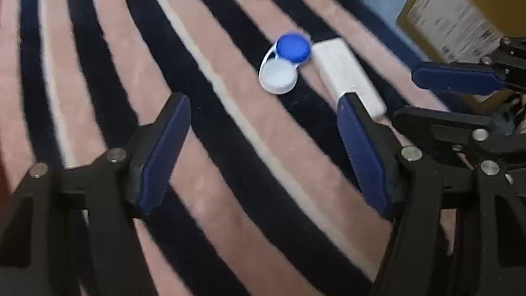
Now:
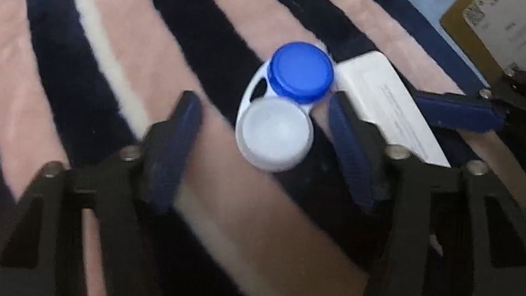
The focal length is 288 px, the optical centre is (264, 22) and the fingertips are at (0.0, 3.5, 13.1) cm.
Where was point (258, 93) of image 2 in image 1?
[271, 58]
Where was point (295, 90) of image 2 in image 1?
[289, 56]
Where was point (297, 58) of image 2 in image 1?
[291, 41]
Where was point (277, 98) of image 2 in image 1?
[279, 60]
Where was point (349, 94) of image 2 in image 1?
[319, 58]
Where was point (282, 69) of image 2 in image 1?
[282, 46]
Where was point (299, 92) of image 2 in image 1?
[291, 57]
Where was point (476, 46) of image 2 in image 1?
[419, 36]
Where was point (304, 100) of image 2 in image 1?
[294, 61]
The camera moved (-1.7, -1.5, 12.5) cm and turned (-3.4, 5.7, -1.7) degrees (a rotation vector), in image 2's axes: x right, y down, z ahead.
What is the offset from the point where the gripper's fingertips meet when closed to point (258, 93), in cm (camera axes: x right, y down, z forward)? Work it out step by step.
In image 1: (271, 58)
Lens distortion: small
Corrected for the turn = (271, 58) rotated by (3.4, -5.7, 1.7) degrees = (242, 41)
Shift in y = 41 − 93 = -52 px
Pixels from centre = 41 − 22 = 19 px
Depth = (focal length × move down − pixels from centre × move ahead) / shift = (288 × (-1.5) − 19 × 12.5) / (-52) = (-432 − 237.5) / (-52) = -669.5 / (-52) = 12.9 cm
Right of the camera = (x − centre x) × depth / focal length = (258 − 264) × 12.9 / 288 = -0.3 cm
Down from the camera = (y − centre y) × depth / focal length = (93 − 22) × 12.9 / 288 = 3.2 cm
From the fingertips = (right, down, depth) − fingertips = (-0.3, 3.2, 12.9) − (0.0, 3.5, 13.1) = (-0.3, -0.3, -0.2) cm
Would closing now pinch that exact spot? yes
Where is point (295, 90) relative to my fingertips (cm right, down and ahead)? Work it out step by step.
In image 1: (289, 56)
Lens distortion: small
Corrected for the turn = (289, 56) rotated by (3.4, -5.7, 1.7) degrees = (259, 39)
Shift in y = 39 − 90 = -51 px
Pixels from centre = 39 − 22 = 17 px
Depth = (focal length × move down − pixels from centre × move ahead) / shift = (288 × (-1.5) − 17 × 12.5) / (-51) = (-432 − 212.5) / (-51) = -644.5 / (-51) = 12.6 cm
Right of the camera = (x − centre x) × depth / focal length = (295 − 264) × 12.6 / 288 = 1.4 cm
Down from the camera = (y − centre y) × depth / focal length = (90 − 22) × 12.6 / 288 = 3.0 cm
From the fingertips = (right, down, depth) − fingertips = (1.4, 3.0, 12.6) − (0.0, 3.5, 13.1) = (1.4, -0.5, -0.5) cm
Would closing now pinch that exact spot? yes
